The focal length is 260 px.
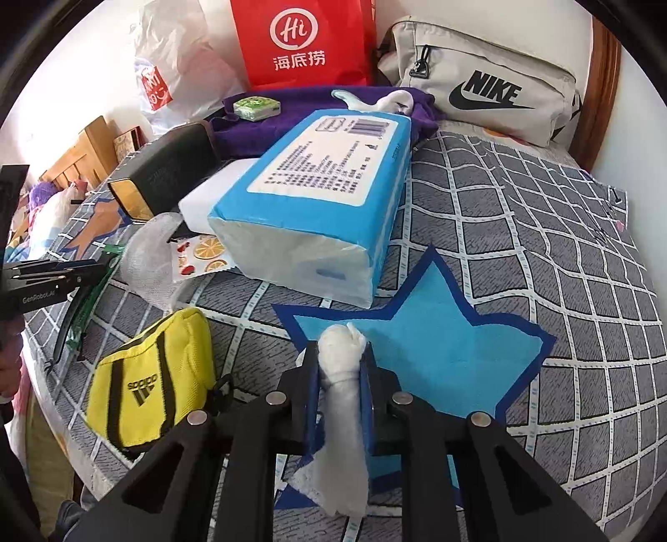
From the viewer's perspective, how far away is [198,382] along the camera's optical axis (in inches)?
3.73

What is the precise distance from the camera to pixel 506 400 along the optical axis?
0.100 meters

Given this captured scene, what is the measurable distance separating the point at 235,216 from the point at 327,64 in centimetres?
38.3

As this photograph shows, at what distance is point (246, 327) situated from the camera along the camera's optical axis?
140 mm

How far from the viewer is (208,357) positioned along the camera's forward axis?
107mm

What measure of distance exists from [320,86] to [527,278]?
421 mm

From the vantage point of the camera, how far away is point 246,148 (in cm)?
25.1

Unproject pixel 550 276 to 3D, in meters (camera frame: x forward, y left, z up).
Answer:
(0.139, -0.153, 0.005)

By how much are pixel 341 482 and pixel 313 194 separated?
12.6cm

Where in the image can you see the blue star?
(438, 346)

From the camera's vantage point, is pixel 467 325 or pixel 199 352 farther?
pixel 467 325

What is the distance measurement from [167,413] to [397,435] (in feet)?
0.353

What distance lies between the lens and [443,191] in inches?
8.00

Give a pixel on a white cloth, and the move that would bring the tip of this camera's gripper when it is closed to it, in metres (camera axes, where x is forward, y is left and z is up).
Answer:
(342, 367), offset (-0.028, 0.000, 0.002)

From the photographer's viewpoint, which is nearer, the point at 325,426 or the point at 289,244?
the point at 325,426

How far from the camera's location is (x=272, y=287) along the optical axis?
0.157m

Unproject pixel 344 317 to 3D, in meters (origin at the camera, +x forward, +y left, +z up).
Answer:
(0.141, -0.003, -0.018)

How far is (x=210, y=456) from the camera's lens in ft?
0.171

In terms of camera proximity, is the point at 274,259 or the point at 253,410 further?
the point at 274,259
